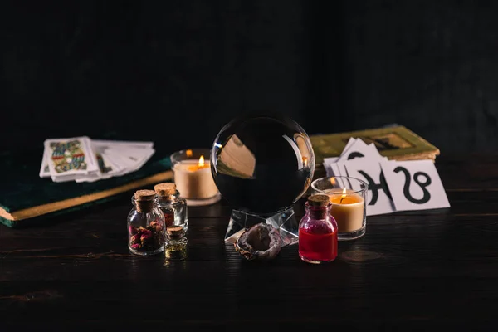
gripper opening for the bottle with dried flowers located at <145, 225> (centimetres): 3.6
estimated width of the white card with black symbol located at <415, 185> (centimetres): 6.7
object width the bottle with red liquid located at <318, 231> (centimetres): 3.7
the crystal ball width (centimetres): 10.6
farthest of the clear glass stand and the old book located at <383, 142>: old book
